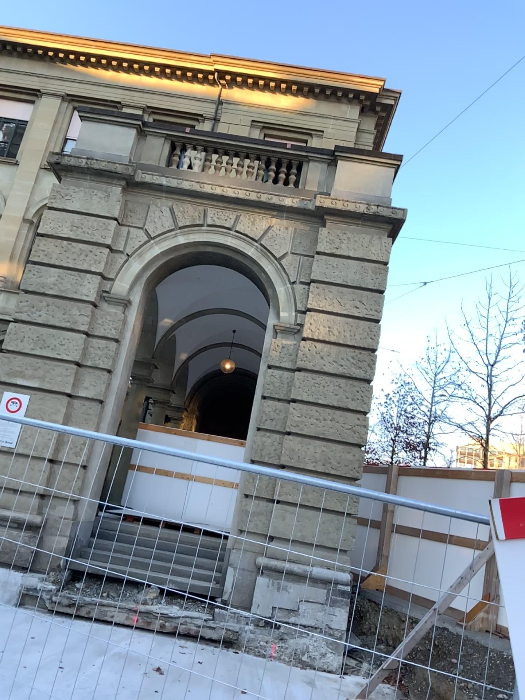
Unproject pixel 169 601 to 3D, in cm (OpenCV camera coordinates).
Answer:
(-42, 117, 263)

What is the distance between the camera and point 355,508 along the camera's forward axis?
2.51 meters

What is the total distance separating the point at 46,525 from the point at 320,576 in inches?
55.9

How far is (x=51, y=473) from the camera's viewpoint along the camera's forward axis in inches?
119

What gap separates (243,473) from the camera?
8.88ft

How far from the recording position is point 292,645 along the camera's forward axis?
8.06ft

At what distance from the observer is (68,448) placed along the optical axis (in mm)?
3037

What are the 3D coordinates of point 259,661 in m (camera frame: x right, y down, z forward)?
(-0.01, 1.32, 2.41)

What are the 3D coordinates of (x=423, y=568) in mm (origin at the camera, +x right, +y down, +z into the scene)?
(660, 920, 2371)

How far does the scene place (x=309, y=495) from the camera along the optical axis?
8.46 ft

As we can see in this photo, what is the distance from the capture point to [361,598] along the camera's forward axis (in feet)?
7.97

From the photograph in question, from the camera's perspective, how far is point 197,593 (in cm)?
262

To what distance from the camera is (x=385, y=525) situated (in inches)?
97.4

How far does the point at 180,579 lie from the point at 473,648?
1253 mm
